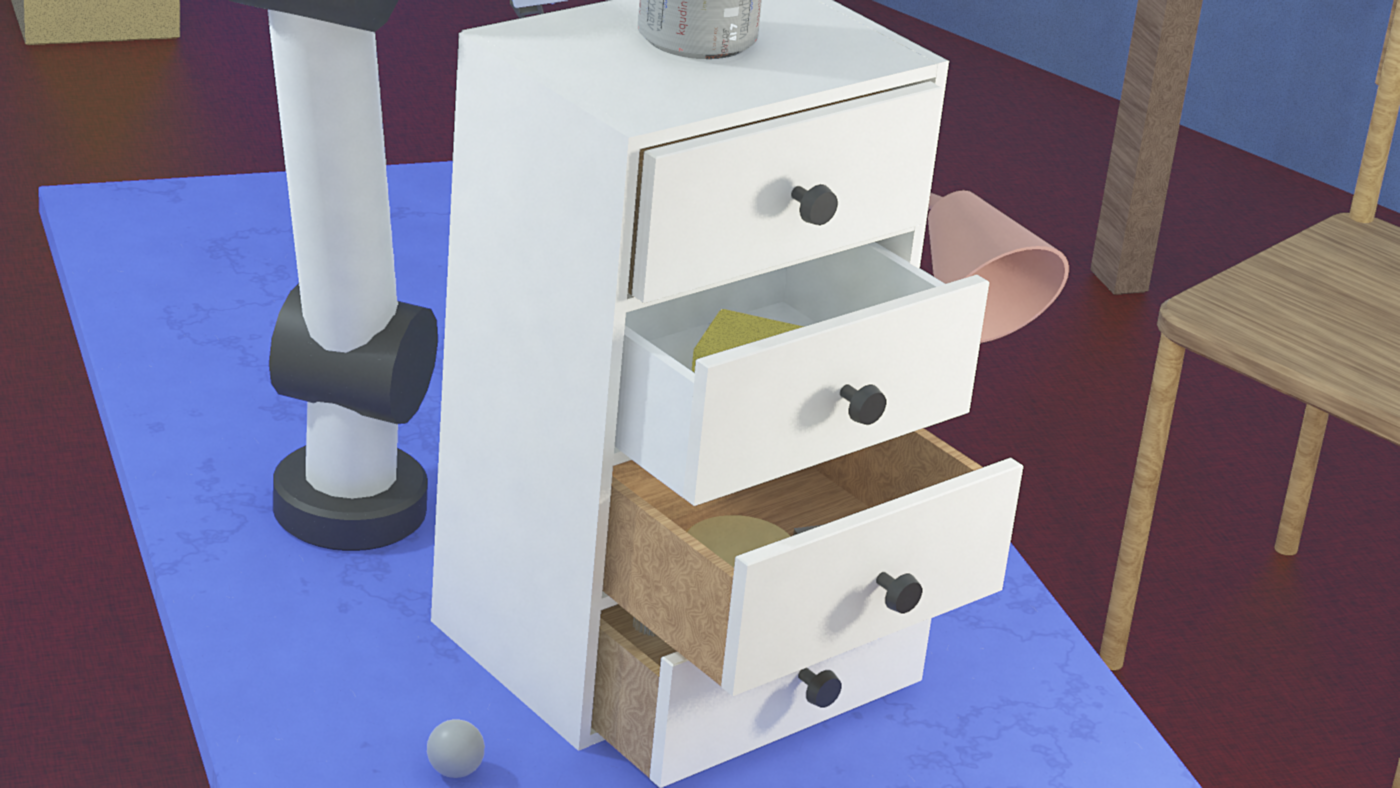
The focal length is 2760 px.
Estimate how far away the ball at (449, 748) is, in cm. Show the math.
Real span: about 3.9 cm
Edges: (427, 748), (484, 748)
Apparent span = 484 - 427 = 57 px
Distance from the camera = focal length * real span / apparent span = 2760 * 3.9 / 57 = 188.8 cm
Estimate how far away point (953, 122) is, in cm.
452.4
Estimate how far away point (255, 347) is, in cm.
240.1
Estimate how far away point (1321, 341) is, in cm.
293.5
